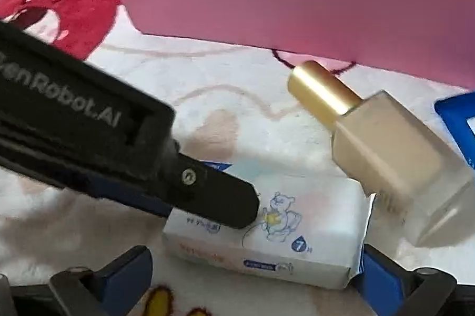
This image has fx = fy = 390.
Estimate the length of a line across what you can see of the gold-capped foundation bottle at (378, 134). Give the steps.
Actual span ≈ 3.8 cm
Edge pixels: (342, 169), (406, 108)
Apparent span = √((406 − 342)² + (169 − 108)²) = 88 px
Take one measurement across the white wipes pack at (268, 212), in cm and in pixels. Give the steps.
Actual span ≈ 3.8 cm
Edge pixels: (257, 274), (276, 172)
Apparent span = √((276 − 257)² + (274 − 172)²) = 104 px
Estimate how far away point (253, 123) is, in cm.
19.0
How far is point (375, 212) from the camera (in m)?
0.150
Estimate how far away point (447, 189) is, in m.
0.132
